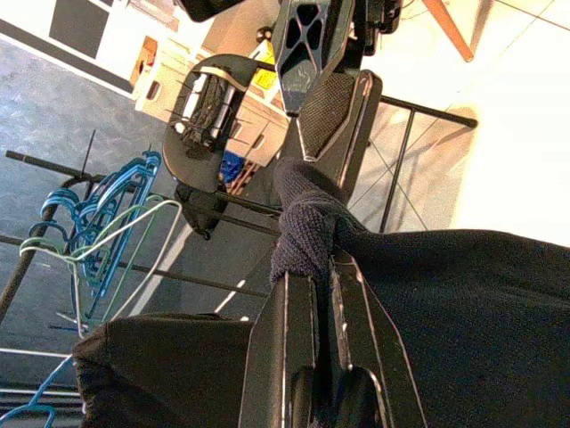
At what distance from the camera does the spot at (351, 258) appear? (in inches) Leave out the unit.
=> 3.6
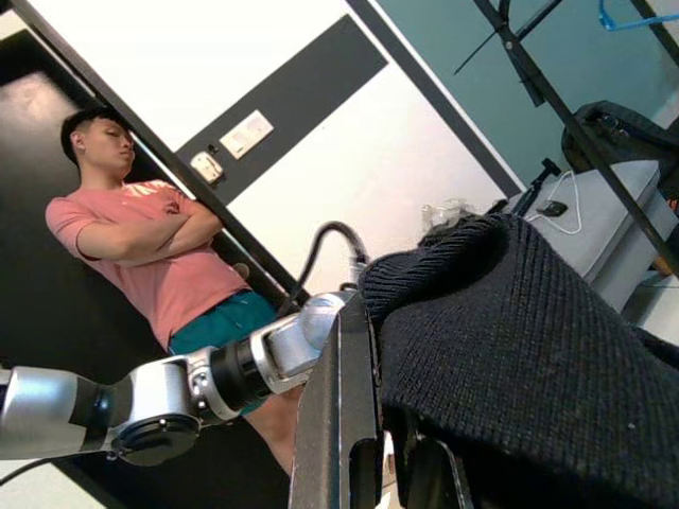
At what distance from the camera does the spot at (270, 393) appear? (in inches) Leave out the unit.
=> 13.8
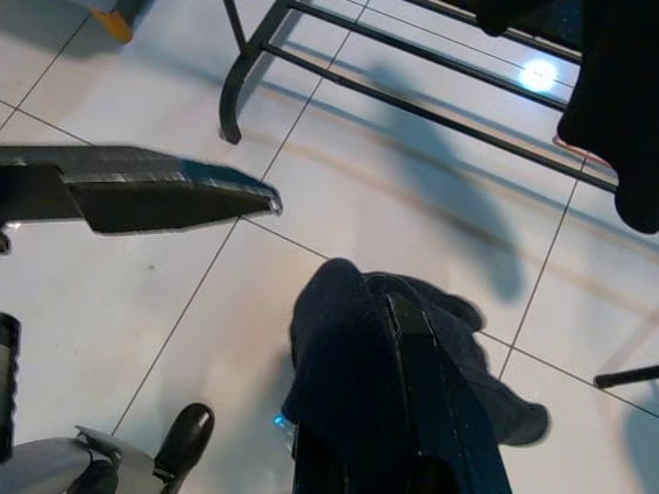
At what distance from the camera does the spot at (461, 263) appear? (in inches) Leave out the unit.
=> 34.1
